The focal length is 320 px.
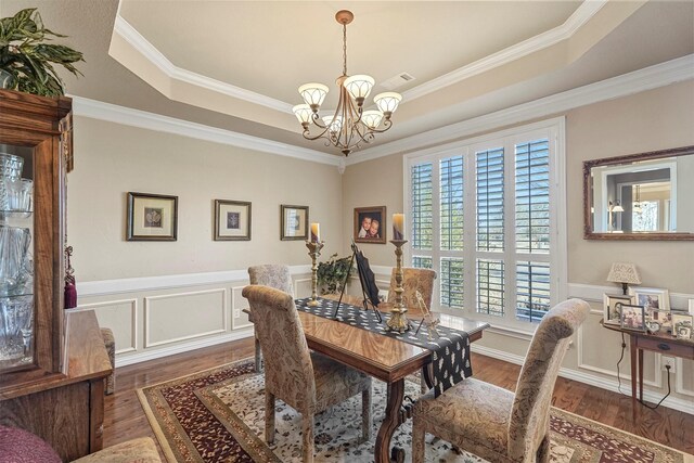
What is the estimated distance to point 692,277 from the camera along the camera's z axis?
2391mm

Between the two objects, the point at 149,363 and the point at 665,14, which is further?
the point at 149,363

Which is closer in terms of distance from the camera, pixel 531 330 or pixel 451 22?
pixel 451 22

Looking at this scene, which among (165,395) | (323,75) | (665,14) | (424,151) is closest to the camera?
(665,14)

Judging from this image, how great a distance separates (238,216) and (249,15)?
95.2 inches

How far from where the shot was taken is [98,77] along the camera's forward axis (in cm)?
261

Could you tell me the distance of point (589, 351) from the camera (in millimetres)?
2885

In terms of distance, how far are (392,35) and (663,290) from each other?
2.91 meters

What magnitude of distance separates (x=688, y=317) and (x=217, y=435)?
3385 mm

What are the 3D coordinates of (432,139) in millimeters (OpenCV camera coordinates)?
(1090, -1180, 4074)

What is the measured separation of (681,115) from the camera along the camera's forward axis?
243 centimetres

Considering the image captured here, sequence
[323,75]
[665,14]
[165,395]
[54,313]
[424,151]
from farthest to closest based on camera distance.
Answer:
[424,151] > [323,75] > [165,395] > [665,14] > [54,313]

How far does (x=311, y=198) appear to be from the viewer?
496cm

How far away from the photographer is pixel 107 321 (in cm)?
322

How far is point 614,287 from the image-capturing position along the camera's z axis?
2.76m

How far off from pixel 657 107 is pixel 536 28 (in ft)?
3.84

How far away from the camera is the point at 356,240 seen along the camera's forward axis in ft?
16.8

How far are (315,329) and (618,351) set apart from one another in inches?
104

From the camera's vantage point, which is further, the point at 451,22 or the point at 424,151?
the point at 424,151

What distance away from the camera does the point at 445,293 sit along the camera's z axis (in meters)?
3.94

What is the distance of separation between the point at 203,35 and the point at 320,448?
10.2 feet

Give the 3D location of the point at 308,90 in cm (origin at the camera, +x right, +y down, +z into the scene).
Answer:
(-27, -98, 221)

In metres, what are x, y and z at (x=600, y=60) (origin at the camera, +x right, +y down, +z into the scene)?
(1.90, -1.28, 2.38)
